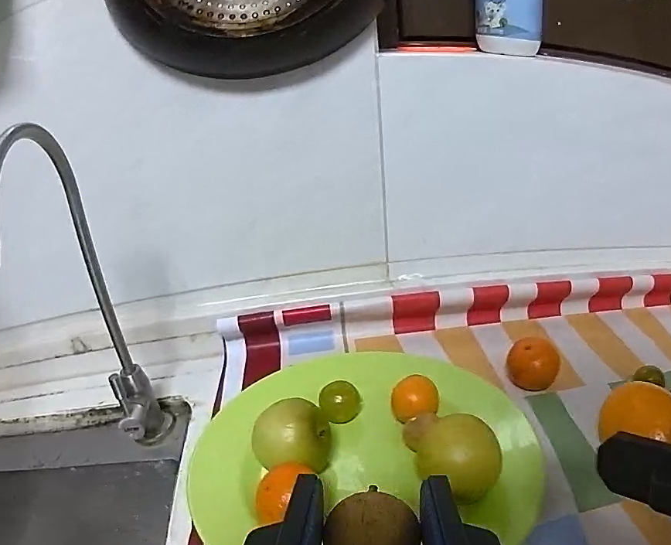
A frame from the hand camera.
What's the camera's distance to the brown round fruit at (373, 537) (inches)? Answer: Depth: 3.9 inches.
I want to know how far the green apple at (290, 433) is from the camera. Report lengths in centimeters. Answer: 25.7 centimeters.
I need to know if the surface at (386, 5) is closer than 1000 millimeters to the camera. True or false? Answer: true
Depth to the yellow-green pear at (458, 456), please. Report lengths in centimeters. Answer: Roughly 23.1 centimeters.
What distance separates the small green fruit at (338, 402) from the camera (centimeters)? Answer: The camera is 31.2 centimeters from the small green fruit at (338, 402).
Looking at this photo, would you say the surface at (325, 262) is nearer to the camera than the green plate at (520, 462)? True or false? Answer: false
